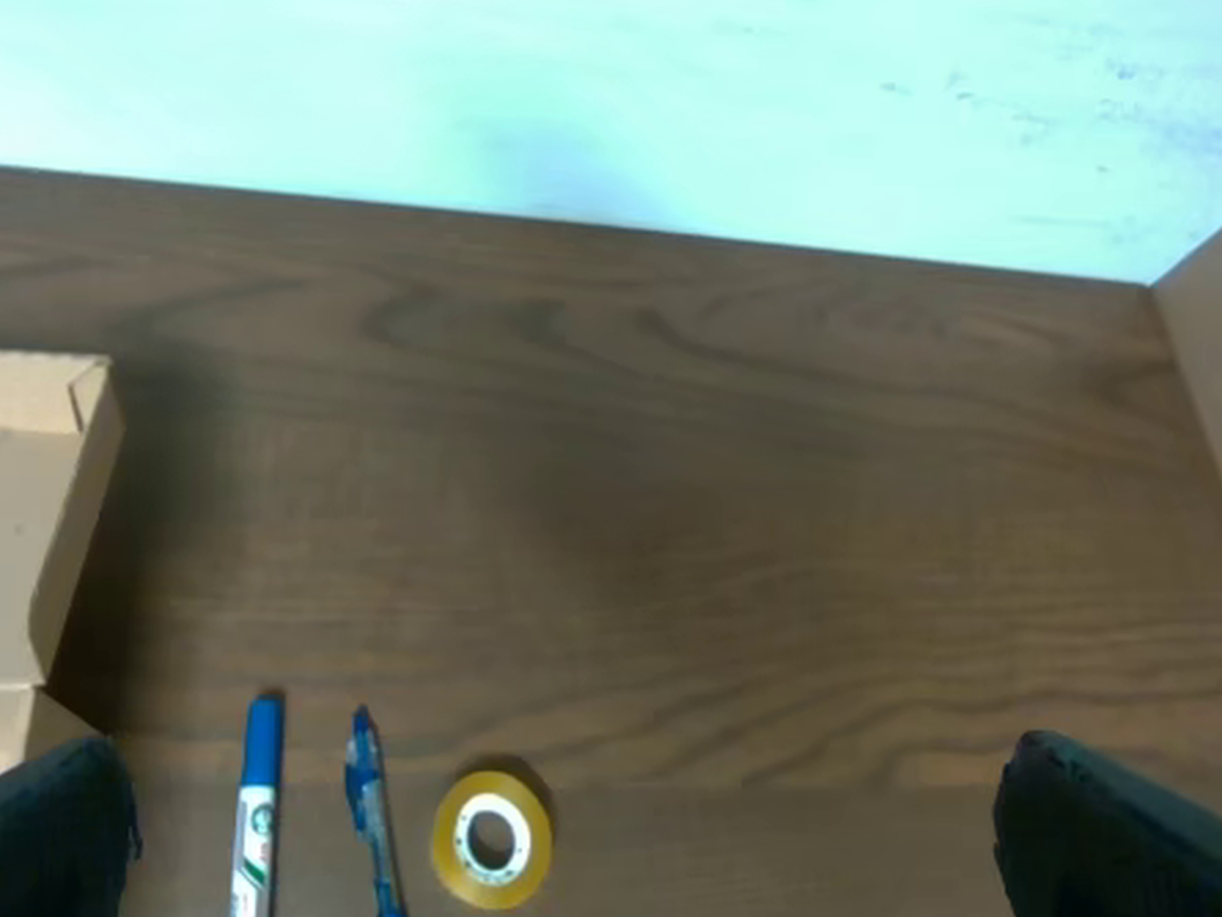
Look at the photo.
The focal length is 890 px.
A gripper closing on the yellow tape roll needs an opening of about 5.2 centimetres.
